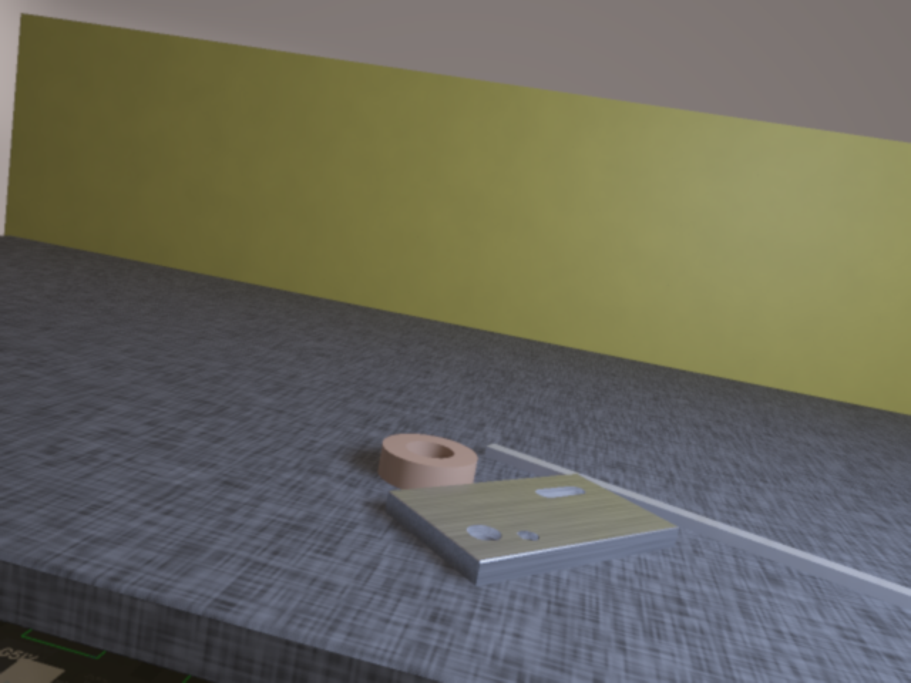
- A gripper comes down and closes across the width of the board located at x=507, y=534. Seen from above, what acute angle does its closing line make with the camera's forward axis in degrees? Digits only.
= 36
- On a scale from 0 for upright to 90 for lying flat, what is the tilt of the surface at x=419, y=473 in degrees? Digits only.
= 0
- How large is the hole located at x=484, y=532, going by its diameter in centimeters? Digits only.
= 2
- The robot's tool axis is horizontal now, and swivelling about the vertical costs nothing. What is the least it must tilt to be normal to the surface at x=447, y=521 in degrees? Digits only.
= 90
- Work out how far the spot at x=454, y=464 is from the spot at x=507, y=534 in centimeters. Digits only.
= 8
